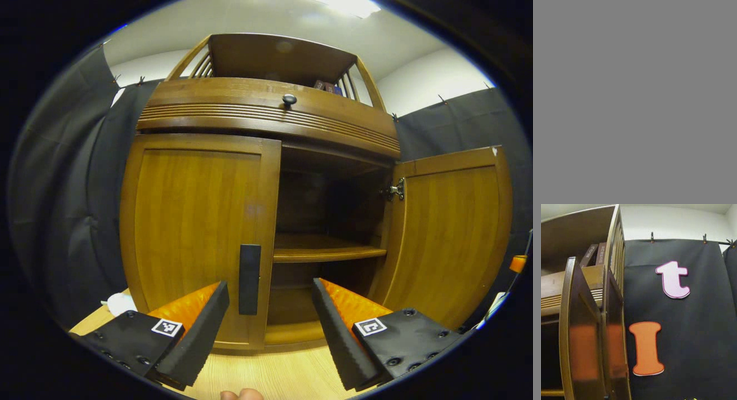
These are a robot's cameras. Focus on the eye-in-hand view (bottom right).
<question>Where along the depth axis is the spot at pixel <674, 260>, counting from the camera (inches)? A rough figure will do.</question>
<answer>approximately 51 inches</answer>
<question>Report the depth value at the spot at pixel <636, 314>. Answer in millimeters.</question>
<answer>approximately 1104 millimeters</answer>
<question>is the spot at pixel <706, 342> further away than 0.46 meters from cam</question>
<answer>yes</answer>
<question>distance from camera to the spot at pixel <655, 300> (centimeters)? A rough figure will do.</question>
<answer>approximately 115 centimeters</answer>
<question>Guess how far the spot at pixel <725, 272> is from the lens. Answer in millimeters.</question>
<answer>approximately 1224 millimeters</answer>
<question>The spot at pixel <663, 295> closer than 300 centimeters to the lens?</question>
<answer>yes</answer>
